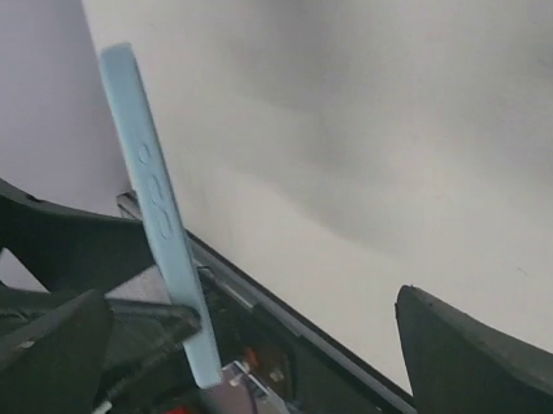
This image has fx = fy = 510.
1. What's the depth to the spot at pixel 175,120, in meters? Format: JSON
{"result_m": 0.476}
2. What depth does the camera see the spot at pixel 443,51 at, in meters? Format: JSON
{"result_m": 0.224}
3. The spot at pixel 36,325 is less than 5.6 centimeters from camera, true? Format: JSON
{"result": false}
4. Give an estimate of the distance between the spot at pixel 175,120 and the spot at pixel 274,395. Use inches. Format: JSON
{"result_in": 11.8}
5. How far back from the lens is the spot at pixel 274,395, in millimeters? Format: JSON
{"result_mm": 526}
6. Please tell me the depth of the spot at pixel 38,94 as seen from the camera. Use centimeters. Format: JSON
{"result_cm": 63.4}
